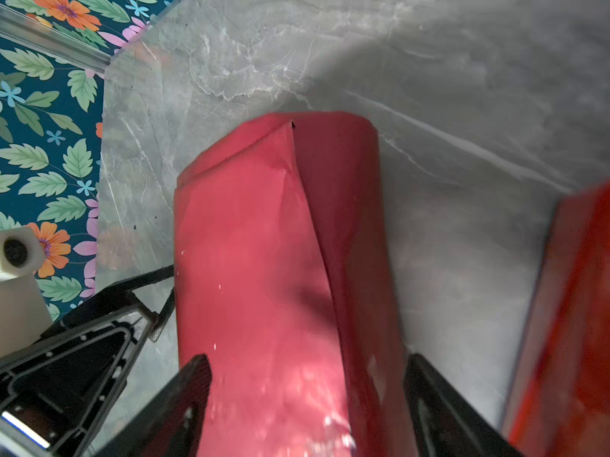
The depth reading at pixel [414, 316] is 15.9 cm.
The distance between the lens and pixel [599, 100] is 11.2 cm.
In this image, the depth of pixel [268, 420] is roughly 12.1 cm.
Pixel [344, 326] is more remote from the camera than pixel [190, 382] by 2.5 cm.
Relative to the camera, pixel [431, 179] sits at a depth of 15.3 cm.
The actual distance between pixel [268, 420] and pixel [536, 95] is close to 19.6 cm.
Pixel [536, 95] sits 12.5 cm from the camera.
